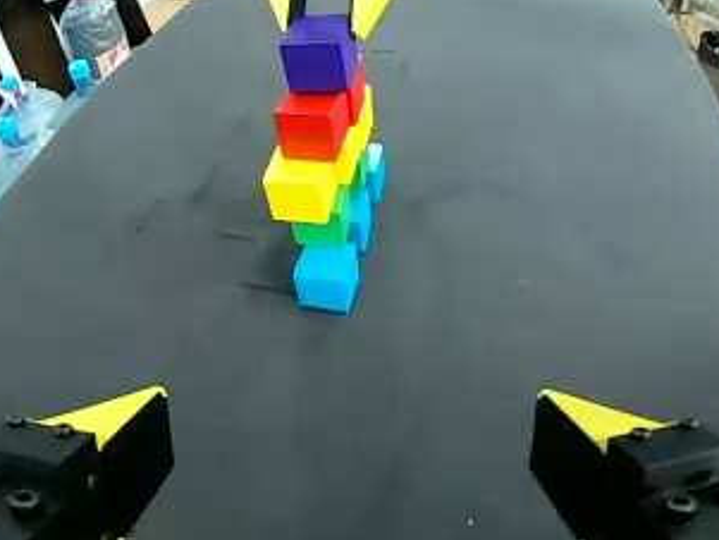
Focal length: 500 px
The distance from the purple cube seen at x=318, y=48 to the red cube seen at x=314, y=120 is 3.5cm.
From where the picture was taken, the blue cube seen at x=323, y=268 is about 28.4cm away.
The estimated width of the purple cube seen at x=318, y=48 is 3.6cm.
